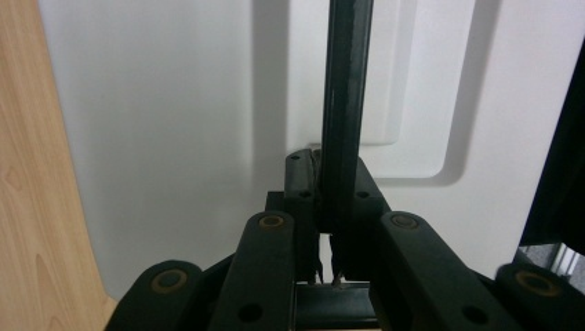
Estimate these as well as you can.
In this picture, how far from the camera is the black handle bar at <345, 104>? Use inches. -> 2.9
For this image, is the spot at pixel <75, 215> less than 5.7 inches away from the camera? -> no
From the camera's point of view, which is nearer: the spot at pixel <242, 306> or the spot at pixel <555, 185>? -> spot at pixel <242, 306>
Between the spot at pixel <345, 26> and the spot at pixel <0, 171>, which is further from where the shot was taken? -> spot at pixel <0, 171>
